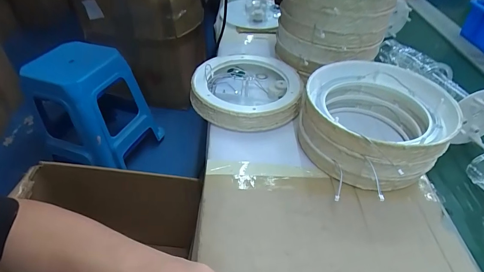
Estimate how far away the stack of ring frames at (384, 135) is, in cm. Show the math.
Endpoints: (297, 125), (461, 125)
Physical size ≈ 25.9 cm
Apparent size = 461 - 297 = 164 px
Focal length ≈ 300 px
Depth = focal length × physical size / apparent size = 300 × 25.9 / 164 = 47.4 cm
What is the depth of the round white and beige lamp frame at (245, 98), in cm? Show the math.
Endpoints: (189, 92), (302, 92)
Physical size ≈ 21.1 cm
Apparent size = 302 - 189 = 113 px
Depth = focal length × physical size / apparent size = 300 × 21.1 / 113 = 56.0 cm
